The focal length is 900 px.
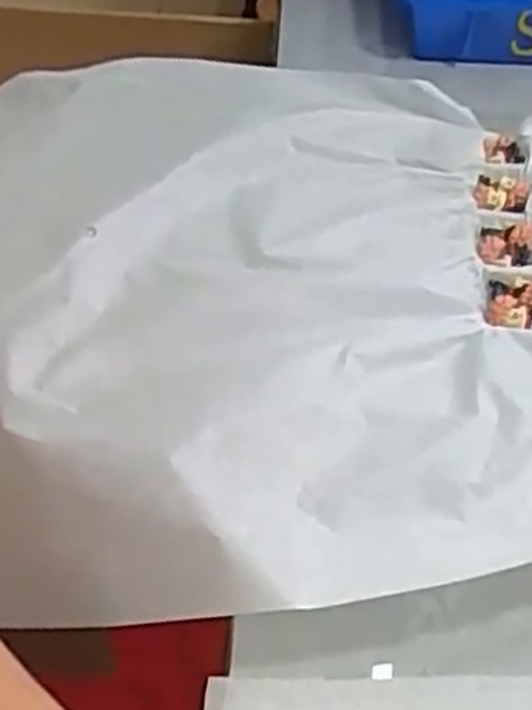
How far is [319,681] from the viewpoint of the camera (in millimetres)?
358

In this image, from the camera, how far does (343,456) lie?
15.72 inches

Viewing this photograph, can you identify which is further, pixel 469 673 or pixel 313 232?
pixel 313 232

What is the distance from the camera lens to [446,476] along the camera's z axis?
0.397 metres

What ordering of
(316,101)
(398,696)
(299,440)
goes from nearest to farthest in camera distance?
(398,696) < (299,440) < (316,101)

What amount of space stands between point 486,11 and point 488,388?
14.24 inches

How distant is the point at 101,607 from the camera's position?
14.95 inches

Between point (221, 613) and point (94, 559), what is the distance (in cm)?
5.9

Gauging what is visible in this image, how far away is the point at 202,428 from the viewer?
39.9 cm

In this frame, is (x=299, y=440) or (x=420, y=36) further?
(x=420, y=36)

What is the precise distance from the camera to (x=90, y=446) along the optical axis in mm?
392

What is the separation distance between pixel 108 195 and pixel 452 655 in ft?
0.986

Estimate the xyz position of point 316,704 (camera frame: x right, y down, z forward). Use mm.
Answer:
(20, 136, 352)

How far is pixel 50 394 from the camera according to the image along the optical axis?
41.8 cm

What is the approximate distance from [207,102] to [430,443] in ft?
0.946

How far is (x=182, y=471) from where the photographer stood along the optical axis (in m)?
0.381

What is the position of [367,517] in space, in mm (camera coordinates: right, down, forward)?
(44, 69, 382)

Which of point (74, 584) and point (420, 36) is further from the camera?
point (420, 36)

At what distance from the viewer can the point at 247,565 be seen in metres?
0.354

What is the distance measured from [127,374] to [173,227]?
0.100 m

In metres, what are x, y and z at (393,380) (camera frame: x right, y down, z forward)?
(0.061, 0.012, 0.425)

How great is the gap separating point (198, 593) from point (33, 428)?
10.7 centimetres

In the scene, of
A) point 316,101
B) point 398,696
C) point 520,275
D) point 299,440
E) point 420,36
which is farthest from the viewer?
point 420,36
